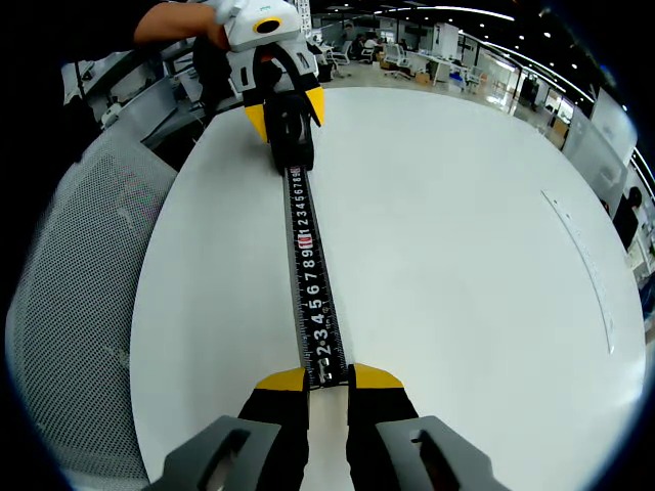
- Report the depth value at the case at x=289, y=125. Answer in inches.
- About 7.6 inches from the camera.
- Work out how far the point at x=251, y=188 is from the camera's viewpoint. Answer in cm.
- About 21.1 centimeters.
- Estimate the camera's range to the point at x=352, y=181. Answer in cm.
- The camera is 20.5 centimeters from the point at x=352, y=181.
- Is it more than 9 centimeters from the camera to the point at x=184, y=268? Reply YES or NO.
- YES
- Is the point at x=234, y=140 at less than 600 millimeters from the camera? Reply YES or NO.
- YES
